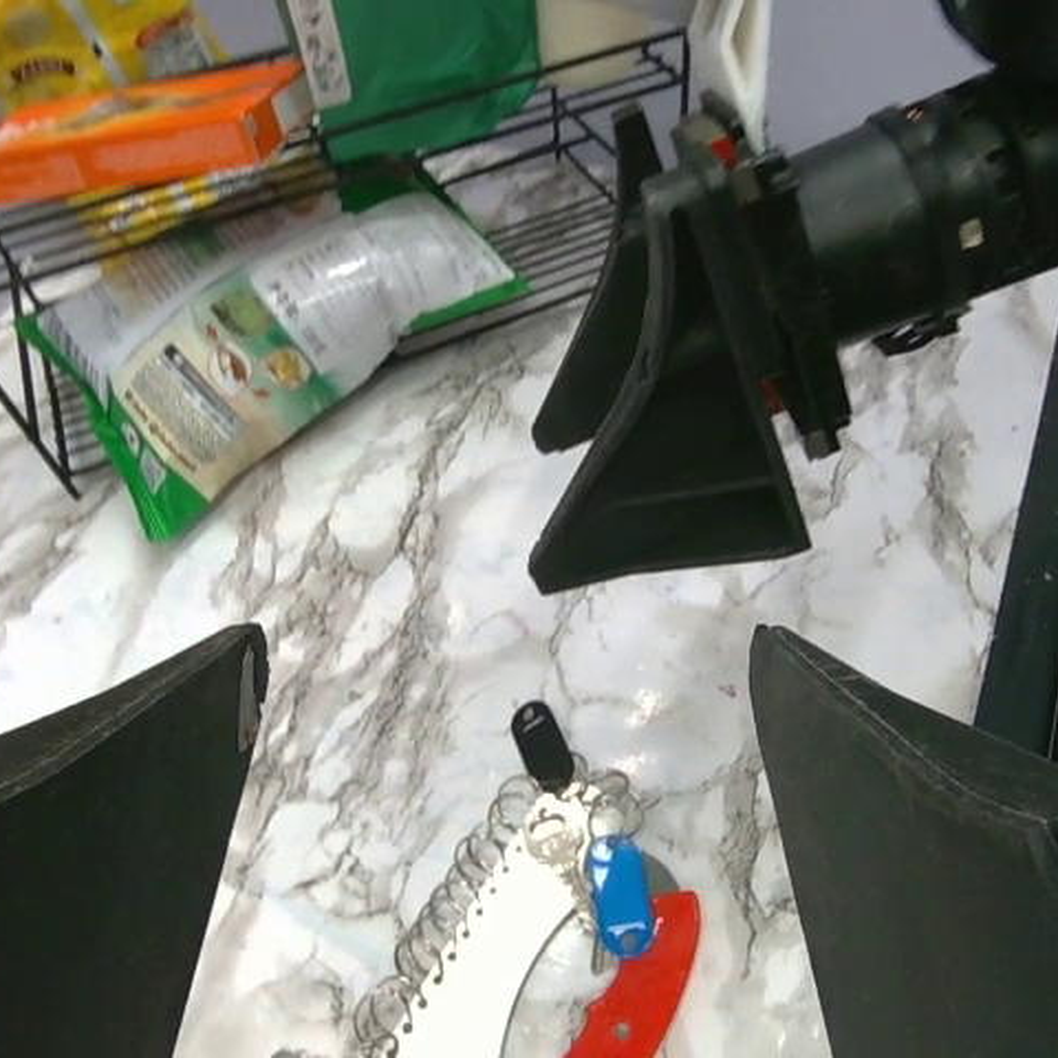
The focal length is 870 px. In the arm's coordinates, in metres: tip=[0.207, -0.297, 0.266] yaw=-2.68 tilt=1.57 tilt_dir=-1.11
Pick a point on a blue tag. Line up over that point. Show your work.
Blue tag: at (616, 860)
Where the gripper would land: (573, 991)
Offset right in the image ≈ 0.020 m
Offset up in the image ≈ 0.046 m
Image right, in the arm's axes = (cos(yaw), sin(yaw)) = (cos(-2.68), sin(-2.68)) = (-0.895, -0.445)
Image up, in the arm's axes = (-sin(yaw), cos(yaw)) = (0.445, -0.895)
Move = offset right × image right + offset up × image up = 0.020 × (-0.895, -0.445) + 0.046 × (0.445, -0.895) = (0.003, -0.050) m
Target = tip + move = (0.207, -0.297) + (0.003, -0.050) = (0.210, -0.347) m
Length of the move = √(0.003² + (-0.050)²) = 0.050 m
Already lined up (within 0.02 m)? 0.050 ≥ 0.02, so no
